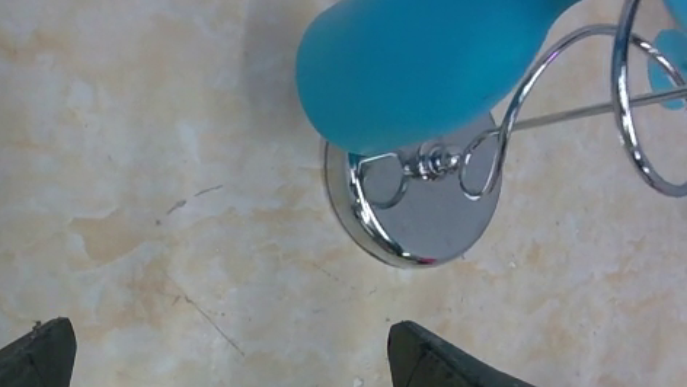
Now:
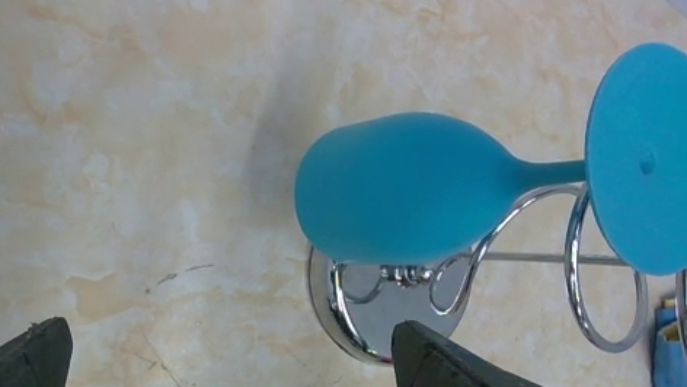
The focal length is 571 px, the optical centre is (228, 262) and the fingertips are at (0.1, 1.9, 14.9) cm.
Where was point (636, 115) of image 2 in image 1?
out of view
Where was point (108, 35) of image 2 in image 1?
out of view
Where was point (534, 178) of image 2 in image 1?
out of view
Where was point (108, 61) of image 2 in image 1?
out of view
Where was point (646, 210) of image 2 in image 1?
out of view
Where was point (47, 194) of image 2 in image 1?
[32, 133]
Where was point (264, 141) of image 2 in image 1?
[256, 45]
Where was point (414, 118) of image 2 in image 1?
out of view
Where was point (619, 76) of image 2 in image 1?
out of view
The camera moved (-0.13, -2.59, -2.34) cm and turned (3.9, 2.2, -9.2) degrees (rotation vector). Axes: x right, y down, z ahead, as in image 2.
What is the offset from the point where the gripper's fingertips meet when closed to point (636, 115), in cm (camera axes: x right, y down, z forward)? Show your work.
Match in image 1: out of view, so can't triangulate
Estimated depth ≈ 17.6 cm
Right of the camera ≈ 12.8 cm
Down from the camera ≈ -4.6 cm
From the fingertips = (right, down, depth) - fingertips = (12.8, -4.6, 17.6) - (0.1, 1.9, 14.9) = (12.7, -6.5, 2.7) cm
Between the fingers? no
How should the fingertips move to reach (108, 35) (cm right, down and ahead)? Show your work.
Match in image 1: out of view, so can't triangulate
Estimated depth ≈ 34.2 cm
Right of the camera ≈ -7.3 cm
Down from the camera ≈ -13.7 cm
From the fingertips = (right, down, depth) - fingertips = (-7.3, -13.7, 34.2) - (0.1, 1.9, 14.9) = (-7.4, -15.6, 19.3) cm
Between the fingers? no
